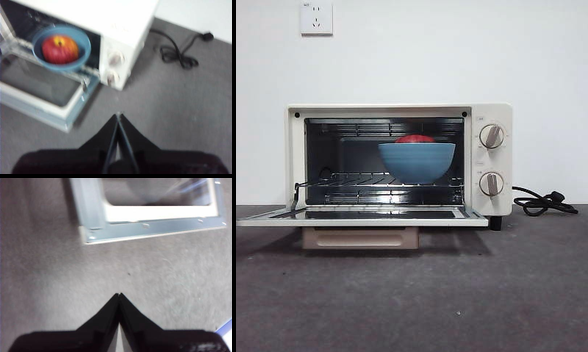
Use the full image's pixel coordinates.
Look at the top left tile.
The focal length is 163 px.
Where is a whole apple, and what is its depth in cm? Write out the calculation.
Pixel: (60, 49)
Opposite edges: (60, 34), (60, 64)
Apparent span = 64 - 34 = 30 px
Physical span ~ 6.4 cm
Distance = focal length * physical span / apparent span = 163 * 6.4 / 30 = 34.8 cm
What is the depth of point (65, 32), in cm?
37.3
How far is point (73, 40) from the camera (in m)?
0.35
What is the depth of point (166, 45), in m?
0.57
